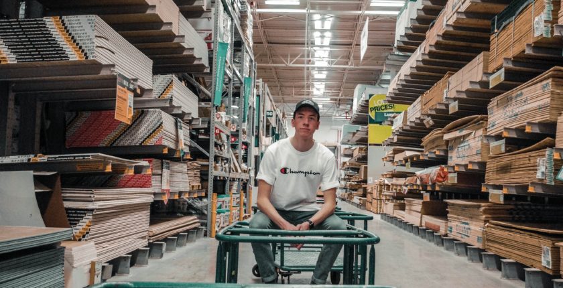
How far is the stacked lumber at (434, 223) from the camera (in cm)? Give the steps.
Opposite edges: (421, 222), (447, 226)
Physical size ≈ 39.4 cm
Size in pixels = √((447 - 421)² + (226 - 222)²) = 26 px
Focal length ≈ 410 px
Distance = focal length · physical size / size in pixels = 410 · 39.4 / 26 = 621.3 cm
